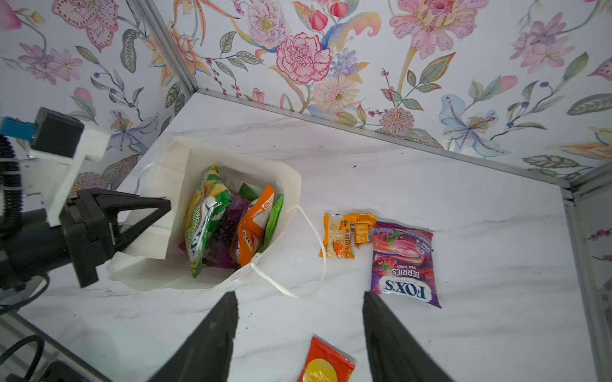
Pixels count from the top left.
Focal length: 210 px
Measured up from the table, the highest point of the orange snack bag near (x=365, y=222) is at 1 inch.
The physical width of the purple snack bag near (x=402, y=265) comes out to 5 inches.
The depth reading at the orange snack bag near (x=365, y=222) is 20 inches.
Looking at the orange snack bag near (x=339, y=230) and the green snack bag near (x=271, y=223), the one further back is the orange snack bag.
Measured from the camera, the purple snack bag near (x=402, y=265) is 17 inches away.
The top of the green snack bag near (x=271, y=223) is 8 inches above the table.
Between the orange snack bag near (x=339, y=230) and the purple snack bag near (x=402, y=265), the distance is 6 inches.
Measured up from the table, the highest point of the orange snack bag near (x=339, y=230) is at 1 inch.
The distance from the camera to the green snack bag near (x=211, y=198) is 13 inches.
